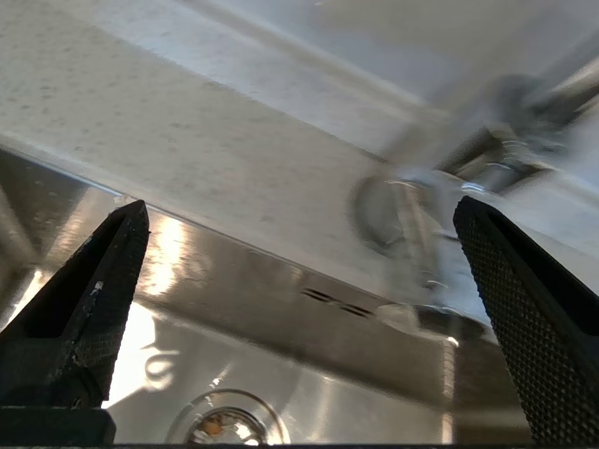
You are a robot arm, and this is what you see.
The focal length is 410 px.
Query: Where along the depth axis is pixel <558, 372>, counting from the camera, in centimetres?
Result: Depth: 7.5cm.
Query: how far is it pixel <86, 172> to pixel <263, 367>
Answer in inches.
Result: approx 11.5in
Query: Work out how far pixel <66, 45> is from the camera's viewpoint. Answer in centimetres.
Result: I'd estimate 22.1cm.
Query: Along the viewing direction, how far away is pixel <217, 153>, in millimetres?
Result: Somewhere near 238mm.
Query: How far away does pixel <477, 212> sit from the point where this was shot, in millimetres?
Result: The camera is 112mm from pixel <477, 212>.
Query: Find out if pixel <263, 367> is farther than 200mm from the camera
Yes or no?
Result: yes
